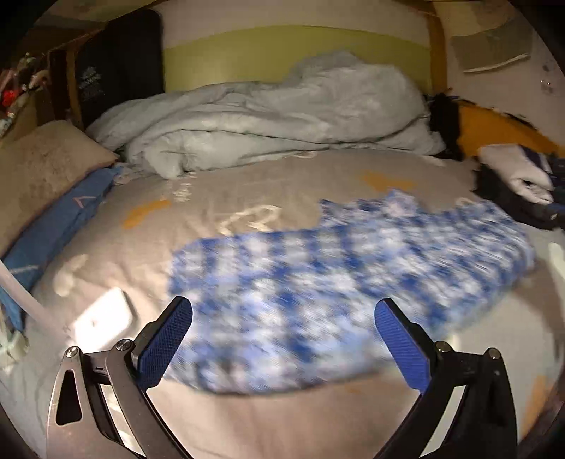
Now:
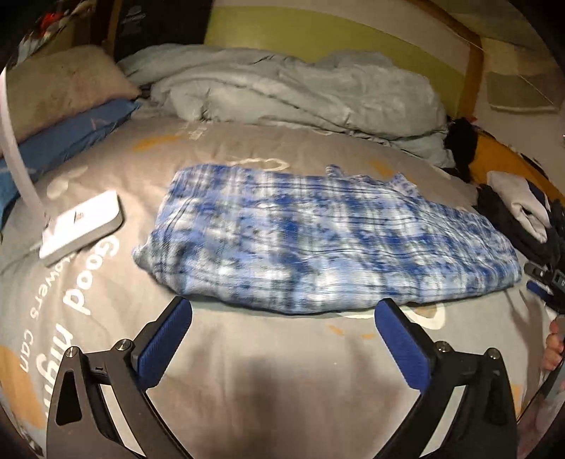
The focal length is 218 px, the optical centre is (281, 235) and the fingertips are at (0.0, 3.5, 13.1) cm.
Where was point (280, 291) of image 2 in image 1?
[294, 378]
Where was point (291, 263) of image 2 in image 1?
[299, 347]
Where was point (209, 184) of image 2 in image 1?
[205, 268]
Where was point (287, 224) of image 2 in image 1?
[289, 300]
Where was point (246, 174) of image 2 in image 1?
[239, 244]
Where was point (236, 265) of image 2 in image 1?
[247, 367]
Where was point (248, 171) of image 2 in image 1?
[239, 238]
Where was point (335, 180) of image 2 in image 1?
[330, 229]
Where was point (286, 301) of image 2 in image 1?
[301, 386]
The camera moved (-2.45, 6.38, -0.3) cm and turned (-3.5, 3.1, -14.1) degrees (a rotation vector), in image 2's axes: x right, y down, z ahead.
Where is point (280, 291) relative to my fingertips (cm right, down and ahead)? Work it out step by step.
Same point in image 1: (294, 378)
Lens distortion: too large to triangulate
Estimated depth: about 16.0 cm
Right of the camera = (x - centre x) * depth / focal length = (280 - 281) * 16.0 / 218 = -0.1 cm
Down from the camera = (y - centre y) * depth / focal length = (291 - 235) * 16.0 / 218 = 4.1 cm
From the fingertips = (right, down, depth) - fingertips = (-0.1, 4.1, 16.0) - (0.0, 3.5, 13.1) = (-0.1, 0.6, 2.9) cm
Between the fingers? no
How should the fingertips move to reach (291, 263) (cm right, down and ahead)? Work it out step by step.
Same point in image 1: (299, 347)
Lens distortion: too large to triangulate
Estimated depth: about 18.0 cm
Right of the camera = (x - centre x) * depth / focal length = (291 - 281) * 18.0 / 218 = 0.8 cm
Down from the camera = (y - centre y) * depth / focal length = (263 - 235) * 18.0 / 218 = 2.3 cm
From the fingertips = (right, down, depth) - fingertips = (0.8, 2.3, 18.0) - (0.0, 3.5, 13.1) = (0.8, -1.2, 4.9) cm
Between the fingers? no
